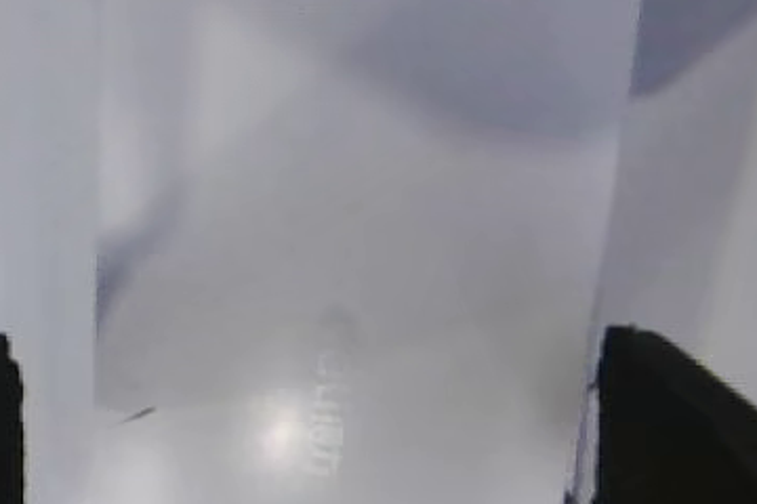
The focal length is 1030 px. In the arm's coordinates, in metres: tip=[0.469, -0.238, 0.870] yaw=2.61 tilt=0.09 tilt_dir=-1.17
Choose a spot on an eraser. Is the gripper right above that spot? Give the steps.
Eraser: pixel (364, 137)
Where the gripper would land: (307, 360)
Offset right in the picture ≈ 0.007 m
Offset up in the picture ≈ 0.028 m
Picture right, in the arm's axes = (cos(yaw), sin(yaw)) = (cos(2.61), sin(2.61)) = (-0.862, 0.507)
Picture up, in the arm's axes = (-sin(yaw), cos(yaw)) = (-0.507, -0.862)
Move = offset right · picture right + offset up · picture up = 0.007 · (-0.862, 0.507) + 0.028 · (-0.507, -0.862) = (-0.020, -0.021) m
Target = tip + move = (0.469, -0.238) + (-0.020, -0.021) = (0.449, -0.259) m
Distance to move = √((-0.020)² + (-0.021)²) = 0.029 m
Lined up (within 0.02 m)? 0.029 ≥ 0.02, so no
